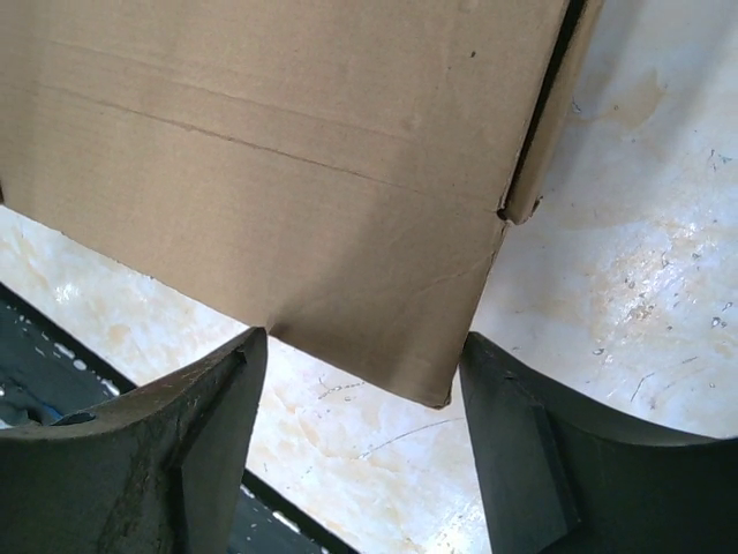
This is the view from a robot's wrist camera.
how much behind the spot at pixel <107, 518> is the spot at pixel <331, 223>
Use centimeters. Return JSON.
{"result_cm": 7.6}
What distance is the spot at pixel <260, 120> from the camera at (centimeters)? Return JSON.
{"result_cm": 14.0}
Is it the case that the spot at pixel <682, 189> lies farther from the camera than the spot at pixel <219, 531>? Return JSON.
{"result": true}
The spot at pixel <625, 193>: less than 40 cm from camera? Return JSON.
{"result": true}
How far does the spot at pixel <570, 132> lie from the point of view of this shot (centimeters)? Return JSON.
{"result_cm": 17.2}
